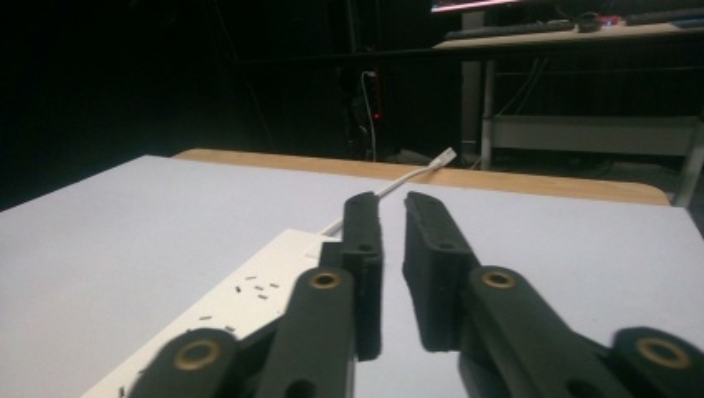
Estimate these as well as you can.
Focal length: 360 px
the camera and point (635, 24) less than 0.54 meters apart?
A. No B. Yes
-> A. No
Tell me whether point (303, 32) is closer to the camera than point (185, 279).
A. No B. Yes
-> A. No
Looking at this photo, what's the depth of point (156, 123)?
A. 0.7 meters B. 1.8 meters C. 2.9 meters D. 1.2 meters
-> D. 1.2 meters
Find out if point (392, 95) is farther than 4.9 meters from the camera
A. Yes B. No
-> B. No
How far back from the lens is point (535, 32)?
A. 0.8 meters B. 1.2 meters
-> B. 1.2 meters
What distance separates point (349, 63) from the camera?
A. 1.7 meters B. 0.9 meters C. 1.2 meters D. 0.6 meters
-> C. 1.2 meters
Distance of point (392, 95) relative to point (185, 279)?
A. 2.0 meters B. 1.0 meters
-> A. 2.0 meters
